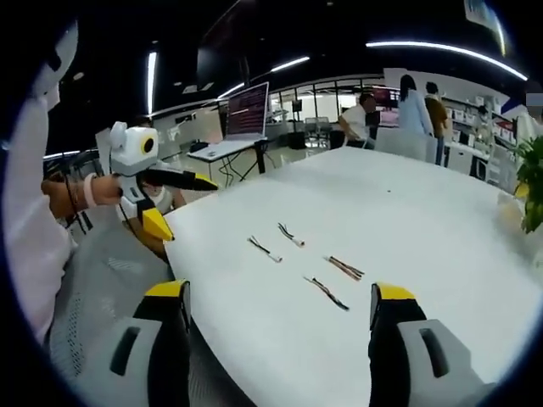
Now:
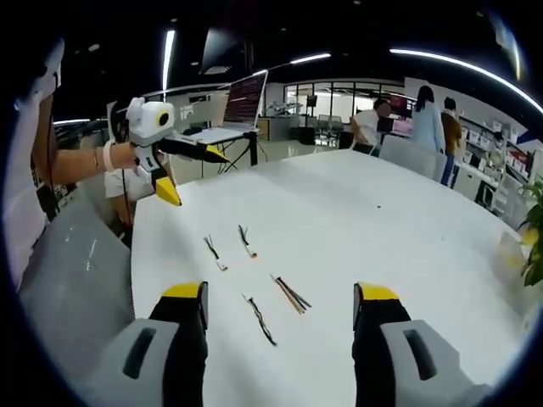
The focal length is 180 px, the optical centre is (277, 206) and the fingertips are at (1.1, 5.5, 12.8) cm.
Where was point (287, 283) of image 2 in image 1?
[339, 259]
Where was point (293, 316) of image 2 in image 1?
[353, 284]
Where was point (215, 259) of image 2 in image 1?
[267, 254]
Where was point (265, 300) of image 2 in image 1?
[325, 277]
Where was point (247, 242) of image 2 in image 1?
[291, 234]
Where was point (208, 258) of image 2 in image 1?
[259, 254]
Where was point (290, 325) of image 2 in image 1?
[353, 291]
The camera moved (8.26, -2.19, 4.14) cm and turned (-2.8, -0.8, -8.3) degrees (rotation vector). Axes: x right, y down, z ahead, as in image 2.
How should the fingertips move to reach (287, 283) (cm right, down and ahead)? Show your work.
Same point in image 1: (339, 259)
Lens distortion: too large to triangulate
Depth ≈ 25.4 cm
Right of the camera ≈ 1.6 cm
Down from the camera ≈ 11.6 cm
From the fingertips = (right, down, depth) - fingertips = (1.6, 11.6, 25.4) - (1.1, 5.5, 12.8) = (0.5, 6.1, 12.6) cm
If I closed now, would that point be between the fingertips? no
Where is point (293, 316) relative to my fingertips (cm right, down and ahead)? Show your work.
Same point in image 1: (353, 284)
Lens distortion: too large to triangulate
Depth ≈ 20.4 cm
Right of the camera ≈ 2.2 cm
Down from the camera ≈ 14.5 cm
From the fingertips = (right, down, depth) - fingertips = (2.2, 14.5, 20.4) - (1.1, 5.5, 12.8) = (1.1, 9.0, 7.6) cm
If I closed now, would that point be between the fingertips? no
